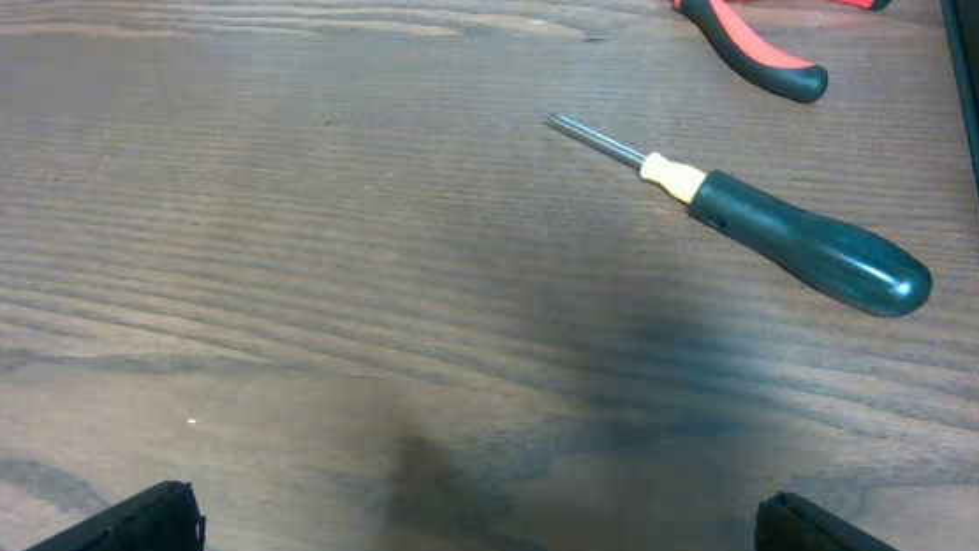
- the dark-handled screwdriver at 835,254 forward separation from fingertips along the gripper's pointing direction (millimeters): 100
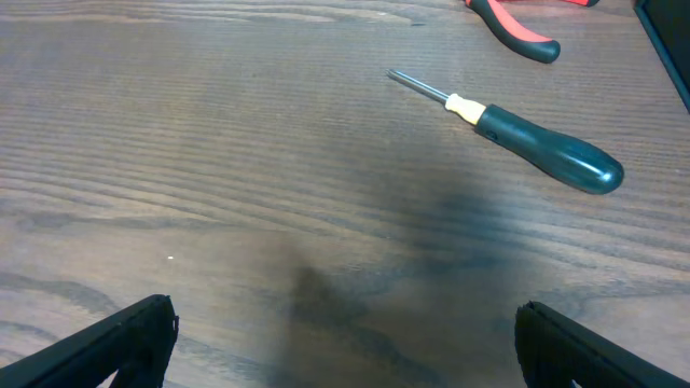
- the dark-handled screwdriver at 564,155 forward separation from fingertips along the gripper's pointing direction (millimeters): 100
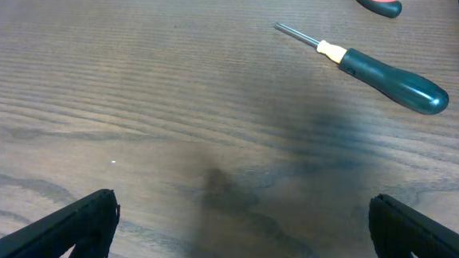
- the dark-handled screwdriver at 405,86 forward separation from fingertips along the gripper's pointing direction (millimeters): 100
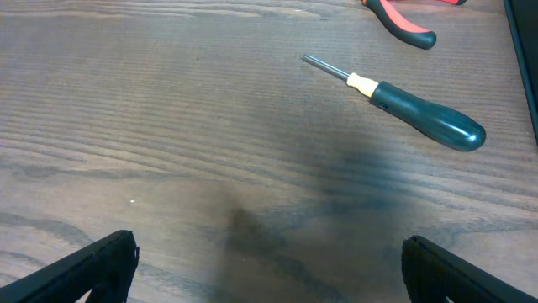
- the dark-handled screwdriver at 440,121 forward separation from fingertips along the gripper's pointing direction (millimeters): 100
